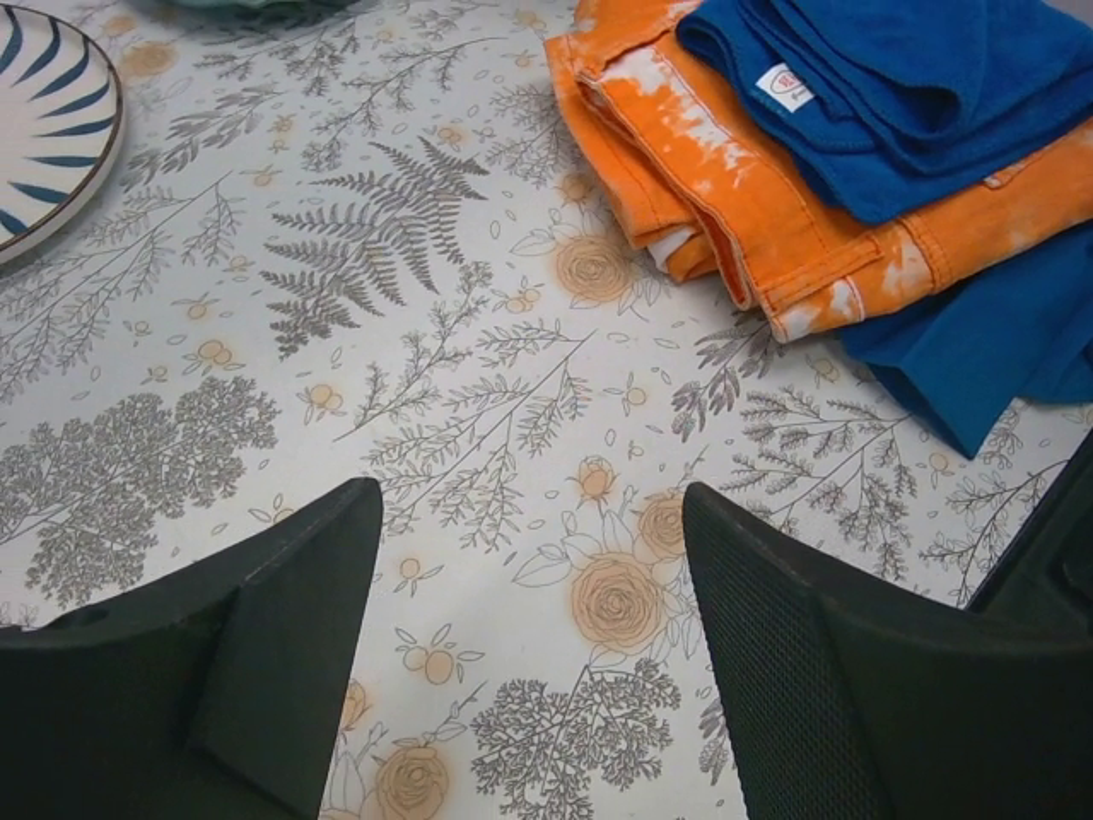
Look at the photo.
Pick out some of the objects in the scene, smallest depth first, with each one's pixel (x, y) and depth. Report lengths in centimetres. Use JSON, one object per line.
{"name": "blue cloth", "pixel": [917, 103], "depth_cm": 30.3}
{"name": "blue cloth", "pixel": [957, 357], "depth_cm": 31.6}
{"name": "orange tie-dye cloth", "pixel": [677, 156], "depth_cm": 32.9}
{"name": "white blue striped plate", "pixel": [62, 117], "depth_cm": 36.4}

